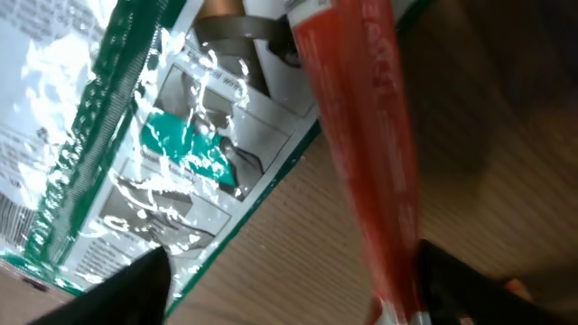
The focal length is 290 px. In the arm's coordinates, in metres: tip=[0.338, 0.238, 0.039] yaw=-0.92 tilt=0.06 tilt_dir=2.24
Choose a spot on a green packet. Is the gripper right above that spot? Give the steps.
Green packet: pixel (143, 168)
Spot straight below the gripper: (292, 193)
Offset right in the image ≈ -0.063 m
Offset up in the image ≈ 0.016 m
Image right, in the arm's axes = (cos(yaw), sin(yaw)) = (cos(-0.92), sin(-0.92)) = (0.606, -0.796)
Image up, in the arm's axes = (-sin(yaw), cos(yaw)) = (0.796, 0.606)
Move = offset right · image right + offset up · image up = -0.063 · (0.606, -0.796) + 0.016 · (0.796, 0.606) = (-0.025, 0.060) m
New position = tip + move = (0.338, 0.238) + (-0.025, 0.060) = (0.313, 0.298) m
Length of the move = √((-0.025)² + 0.060²) = 0.065 m
Lined up (within 0.02 m)? 0.065 ≥ 0.02, so no
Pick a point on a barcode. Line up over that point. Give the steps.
Barcode: pixel (16, 216)
Spot straight below the gripper: (292, 193)
Offset right in the image ≈ -0.132 m
Offset up in the image ≈ -0.012 m
Image right, in the arm's axes = (cos(yaw), sin(yaw)) = (cos(-0.92), sin(-0.92)) = (0.606, -0.796)
Image up, in the arm's axes = (-sin(yaw), cos(yaw)) = (0.796, 0.606)
Move = offset right · image right + offset up · image up = -0.132 · (0.606, -0.796) + (-0.012) · (0.796, 0.606) = (-0.090, 0.098) m
New position = tip + move = (0.338, 0.238) + (-0.090, 0.098) = (0.248, 0.336) m
Length of the move = √((-0.090)² + 0.098²) = 0.133 m
Lined up to begin with (within 0.02 m)? 0.133 ≥ 0.02, so no
